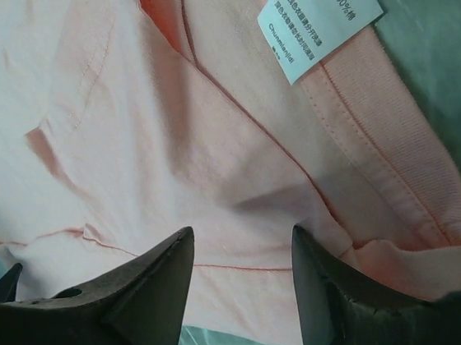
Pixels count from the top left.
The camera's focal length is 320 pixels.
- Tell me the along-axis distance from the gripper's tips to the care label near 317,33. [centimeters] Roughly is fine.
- About 3 centimeters
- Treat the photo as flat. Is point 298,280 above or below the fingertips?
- Below
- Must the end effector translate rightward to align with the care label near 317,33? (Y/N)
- Y
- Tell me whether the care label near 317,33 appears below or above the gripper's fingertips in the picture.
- Above
